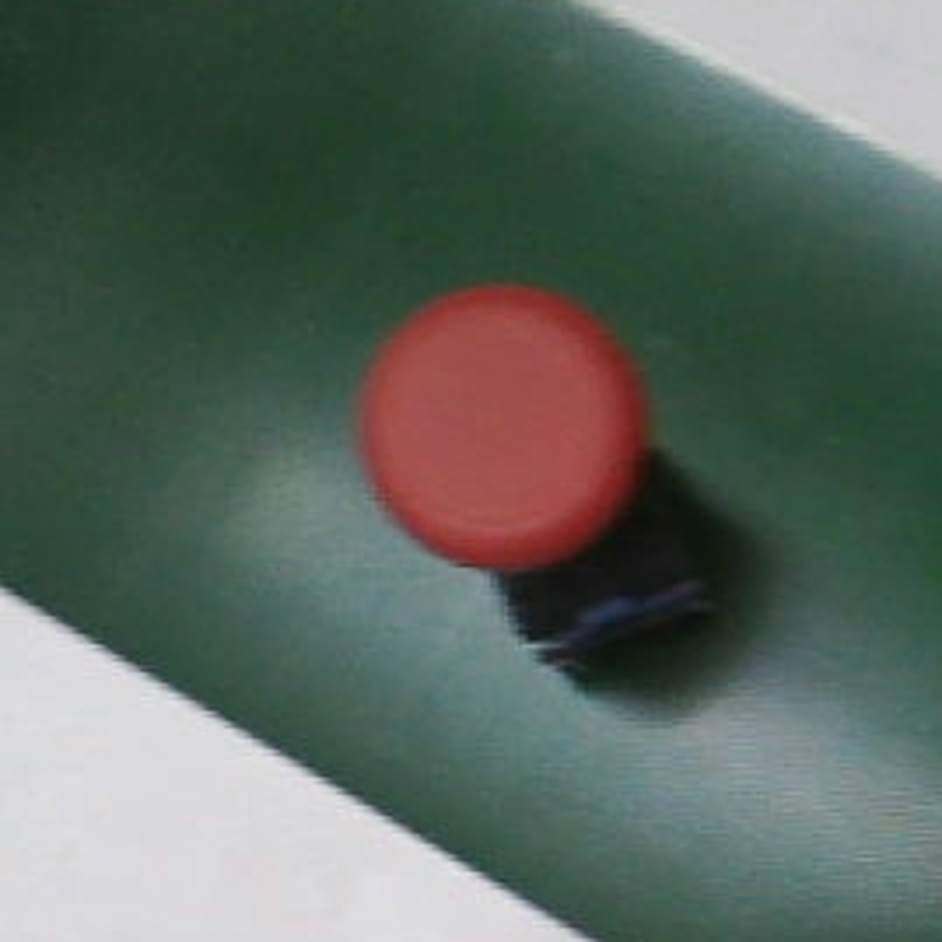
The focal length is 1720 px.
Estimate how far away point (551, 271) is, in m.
0.302
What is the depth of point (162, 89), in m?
0.317
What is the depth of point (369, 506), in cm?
29.9
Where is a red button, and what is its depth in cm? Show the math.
Pixel: (499, 421)
Edge pixels: (358, 428), (646, 428)
Span in the image = 646 - 358 = 288 px
Real span ≈ 3.5 cm
Distance = focal length · real span / span in the image = 1720 · 3.5 / 288 = 20.9 cm
